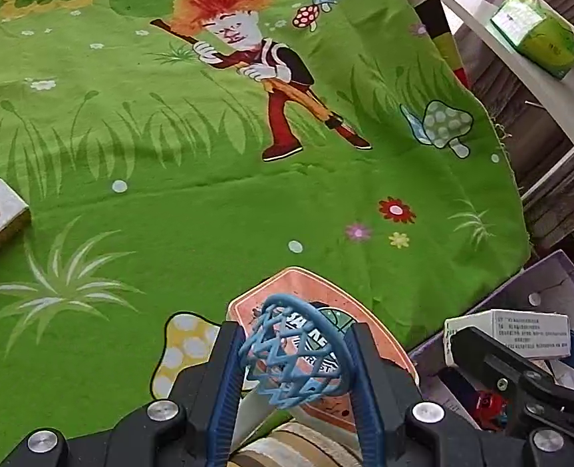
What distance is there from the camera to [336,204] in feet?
1.02

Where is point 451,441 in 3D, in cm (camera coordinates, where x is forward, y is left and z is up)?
(6.7, -3.1, -4.0)

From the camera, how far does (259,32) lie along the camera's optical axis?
410 mm

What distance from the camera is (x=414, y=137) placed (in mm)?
365

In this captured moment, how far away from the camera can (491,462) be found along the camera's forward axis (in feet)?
0.21

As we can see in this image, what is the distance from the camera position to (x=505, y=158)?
0.40 metres

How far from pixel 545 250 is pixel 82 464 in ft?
5.93

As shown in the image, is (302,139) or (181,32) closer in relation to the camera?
(302,139)

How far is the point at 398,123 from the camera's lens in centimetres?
36.9

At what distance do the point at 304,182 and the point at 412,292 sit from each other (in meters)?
0.12

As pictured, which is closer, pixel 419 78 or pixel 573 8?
pixel 419 78

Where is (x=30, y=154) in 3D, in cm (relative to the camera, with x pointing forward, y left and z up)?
(23.5, 17.3, 5.3)

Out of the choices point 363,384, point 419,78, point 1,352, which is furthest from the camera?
point 419,78

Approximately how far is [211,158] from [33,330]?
0.565 ft

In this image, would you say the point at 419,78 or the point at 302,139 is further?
the point at 419,78

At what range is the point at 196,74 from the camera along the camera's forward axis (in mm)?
344

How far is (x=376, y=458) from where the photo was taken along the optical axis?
0.236 ft

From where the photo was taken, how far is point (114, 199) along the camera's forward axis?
0.804 ft

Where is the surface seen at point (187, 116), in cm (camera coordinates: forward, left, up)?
(30.9, 7.8, 9.2)

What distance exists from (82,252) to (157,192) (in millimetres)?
65

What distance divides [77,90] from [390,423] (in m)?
0.32

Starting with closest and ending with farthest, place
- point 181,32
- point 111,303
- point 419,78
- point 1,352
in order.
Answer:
point 1,352, point 111,303, point 181,32, point 419,78

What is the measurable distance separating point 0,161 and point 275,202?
0.649 ft
